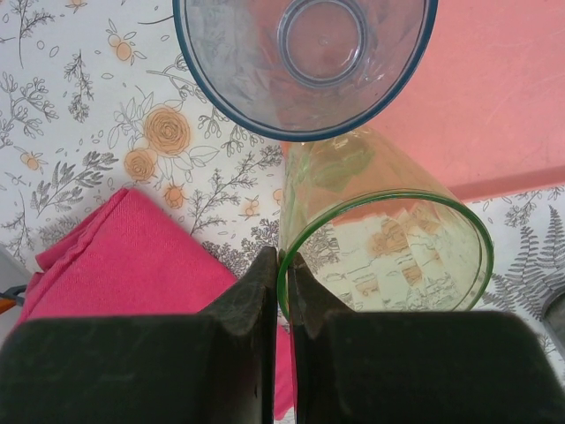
[request] Please tell me the depth of the surface at (304, 225) as seen from the camera.
A) 2.5 inches
B) 5.1 inches
[reply] B
[request] Estimate depth: the surface at (287, 36).
A) 8.8 inches
B) 4.3 inches
[reply] A
[request] how far away is the surface at (76, 284) from the camera in this shot
A) 11.7 inches
B) 7.6 inches
C) 18.0 inches
[reply] A
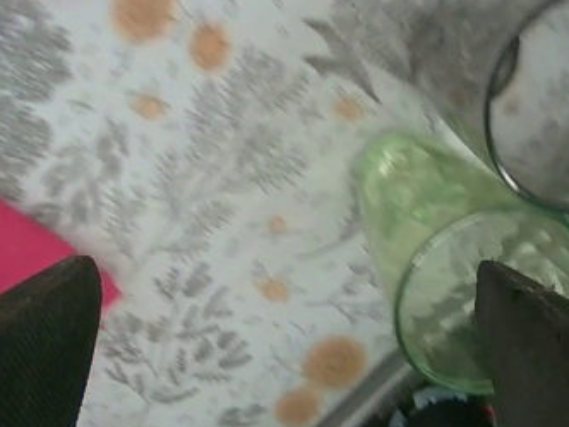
[request] Please tell me the depth of the surface at (383, 81) as seen from the camera.
A) 35.4 inches
B) 9.1 inches
C) 14.3 inches
D) 22.5 inches
[reply] C
[request] Estimate depth: the surface at (177, 422).
A) 30.6 inches
B) 17.2 inches
C) 9.7 inches
[reply] B
[request] how far away is the surface at (168, 158) from the camera in this shot
A) 28.3 inches
B) 14.5 inches
[reply] B
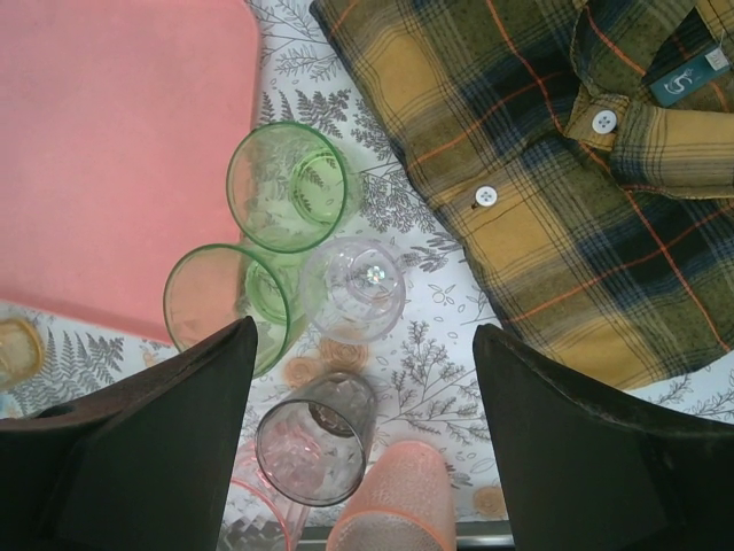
[request] Please tell me the depth of the surface at (312, 119) as seen from the camera.
A) 45.0 inches
B) 23.8 inches
C) 12.6 inches
D) 6.7 inches
[reply] C
[request] Estimate depth: the surface at (312, 93).
A) 24.6 inches
B) 12.5 inches
[reply] B
[request] how far away is the surface at (442, 246) from the camera in this shot
A) 3.3 inches
B) 12.4 inches
C) 6.4 inches
D) 1.7 inches
[reply] B
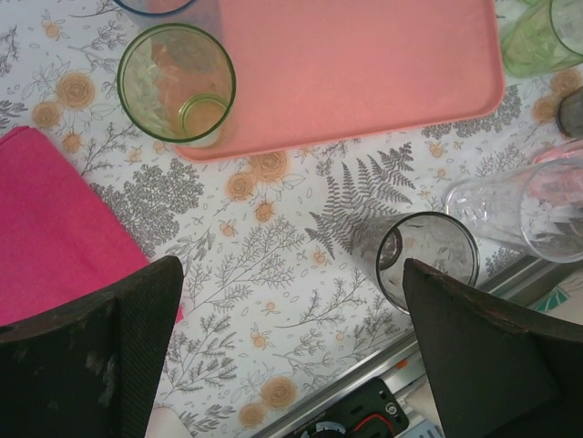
[request] Please tell me the depth of the surface at (146, 281) as seen from the camera.
A) 2.0 inches
B) 4.4 inches
[reply] B
[request] Estimate depth: the surface at (536, 15).
A) 13.3 inches
B) 29.2 inches
[reply] A
[request] how far away is the surface at (212, 355) from the camera in this shot
A) 29.0 inches
B) 16.0 inches
[reply] B
